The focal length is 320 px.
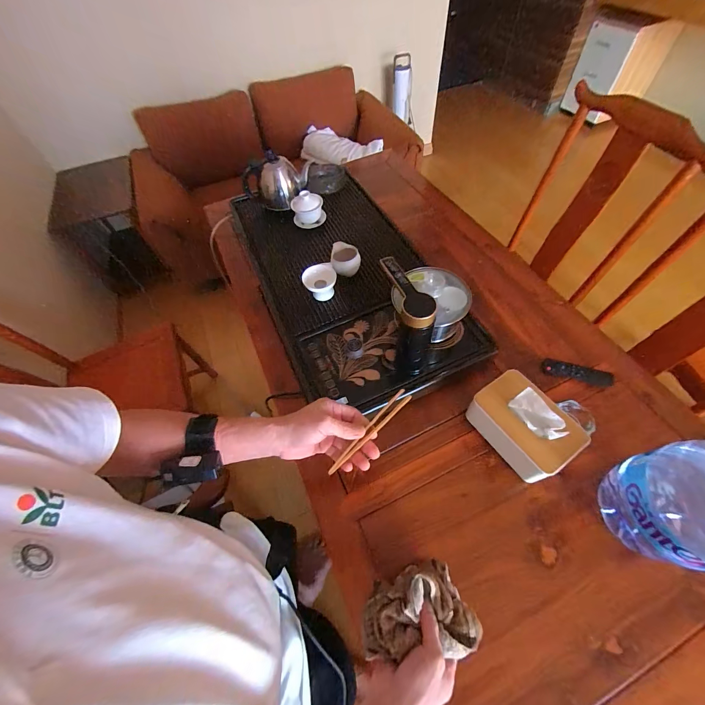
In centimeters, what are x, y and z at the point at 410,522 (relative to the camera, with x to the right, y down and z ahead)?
(10.9, 31.9, 59.2)

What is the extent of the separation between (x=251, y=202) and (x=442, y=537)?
1082 mm

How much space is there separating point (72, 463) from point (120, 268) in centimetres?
234.6

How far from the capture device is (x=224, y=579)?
0.343 metres

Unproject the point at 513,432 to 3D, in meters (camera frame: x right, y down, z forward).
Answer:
(0.297, 0.147, 0.580)

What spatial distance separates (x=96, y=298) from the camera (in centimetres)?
206.9

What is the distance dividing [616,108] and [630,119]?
4.9 centimetres

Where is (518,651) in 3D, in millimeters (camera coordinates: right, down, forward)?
(258, 464, 490)

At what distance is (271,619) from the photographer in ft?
1.198

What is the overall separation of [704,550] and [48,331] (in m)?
2.841

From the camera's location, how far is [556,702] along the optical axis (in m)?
0.454

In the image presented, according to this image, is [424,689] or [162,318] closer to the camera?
[424,689]

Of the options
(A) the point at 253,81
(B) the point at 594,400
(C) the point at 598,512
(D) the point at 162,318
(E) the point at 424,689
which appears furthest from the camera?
(A) the point at 253,81

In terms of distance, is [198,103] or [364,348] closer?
[364,348]

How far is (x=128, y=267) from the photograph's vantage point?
6.965ft

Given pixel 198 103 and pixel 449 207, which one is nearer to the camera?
pixel 449 207

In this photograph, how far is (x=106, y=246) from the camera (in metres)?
2.061

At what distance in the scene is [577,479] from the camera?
0.612m

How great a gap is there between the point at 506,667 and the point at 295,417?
503 millimetres

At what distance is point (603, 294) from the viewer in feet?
4.231

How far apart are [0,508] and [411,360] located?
0.626m

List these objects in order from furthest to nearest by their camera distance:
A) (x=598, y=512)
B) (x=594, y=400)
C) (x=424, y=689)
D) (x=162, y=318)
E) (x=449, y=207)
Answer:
(x=162, y=318), (x=449, y=207), (x=594, y=400), (x=598, y=512), (x=424, y=689)

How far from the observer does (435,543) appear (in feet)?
1.866
